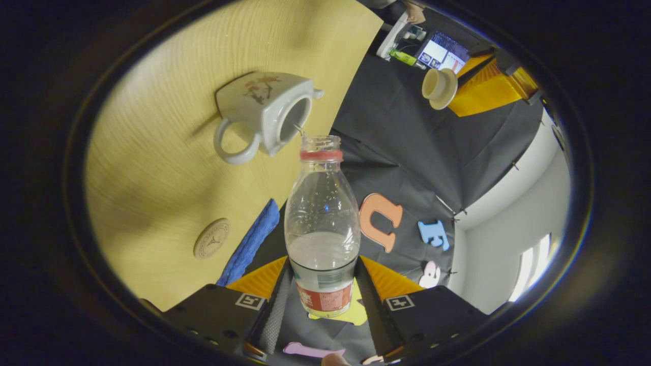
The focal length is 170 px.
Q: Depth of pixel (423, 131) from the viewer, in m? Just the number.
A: 0.880
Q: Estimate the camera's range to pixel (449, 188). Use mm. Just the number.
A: 1171
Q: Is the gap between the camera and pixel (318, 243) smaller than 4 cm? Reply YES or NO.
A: NO
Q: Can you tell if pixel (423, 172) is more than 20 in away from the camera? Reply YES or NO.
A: YES
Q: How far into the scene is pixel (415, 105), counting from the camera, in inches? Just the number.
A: 30.1
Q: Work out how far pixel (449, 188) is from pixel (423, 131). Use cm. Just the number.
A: 70.0
